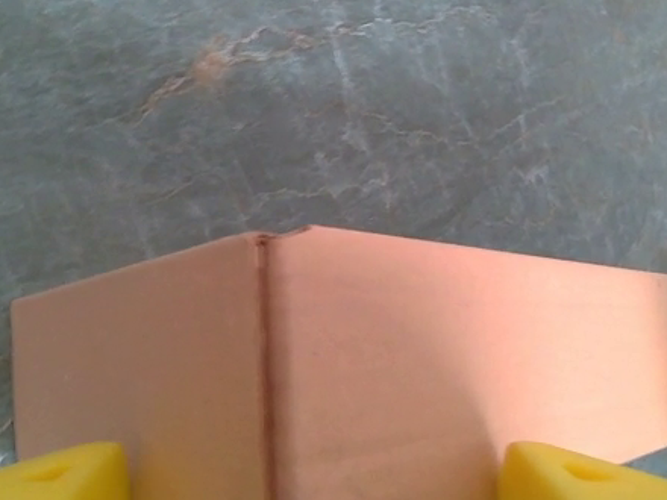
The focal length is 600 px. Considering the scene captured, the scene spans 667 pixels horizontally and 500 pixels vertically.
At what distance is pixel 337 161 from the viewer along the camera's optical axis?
0.226 meters

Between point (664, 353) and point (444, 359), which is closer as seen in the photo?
point (444, 359)

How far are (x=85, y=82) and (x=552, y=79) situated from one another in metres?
0.287

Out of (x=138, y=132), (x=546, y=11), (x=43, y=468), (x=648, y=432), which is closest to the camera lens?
(x=43, y=468)

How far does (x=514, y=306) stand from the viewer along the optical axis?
0.359 ft

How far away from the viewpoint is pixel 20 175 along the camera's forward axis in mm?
147

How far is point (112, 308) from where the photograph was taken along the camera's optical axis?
0.101 m

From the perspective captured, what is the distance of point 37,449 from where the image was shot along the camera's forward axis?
0.121 meters

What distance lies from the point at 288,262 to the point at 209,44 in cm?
13.8

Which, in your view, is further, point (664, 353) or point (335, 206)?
point (335, 206)

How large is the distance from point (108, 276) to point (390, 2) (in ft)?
0.672

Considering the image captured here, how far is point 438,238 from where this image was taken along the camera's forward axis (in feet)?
0.864

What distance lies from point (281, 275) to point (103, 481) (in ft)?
0.131

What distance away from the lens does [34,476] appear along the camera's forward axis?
0.076 meters

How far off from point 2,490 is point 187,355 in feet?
0.093

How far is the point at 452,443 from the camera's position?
0.091 meters

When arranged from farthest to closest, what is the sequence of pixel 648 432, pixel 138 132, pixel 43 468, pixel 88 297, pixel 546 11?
pixel 546 11
pixel 138 132
pixel 648 432
pixel 88 297
pixel 43 468

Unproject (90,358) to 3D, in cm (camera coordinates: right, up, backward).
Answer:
(-4.4, -2.0, -10.6)

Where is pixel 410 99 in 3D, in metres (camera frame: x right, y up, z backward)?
(0.033, 0.066, -0.262)

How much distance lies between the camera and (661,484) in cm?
7.7

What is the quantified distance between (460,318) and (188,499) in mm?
50

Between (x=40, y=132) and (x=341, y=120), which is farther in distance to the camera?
(x=341, y=120)

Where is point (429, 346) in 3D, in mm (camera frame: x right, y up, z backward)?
(15, -15, -92)
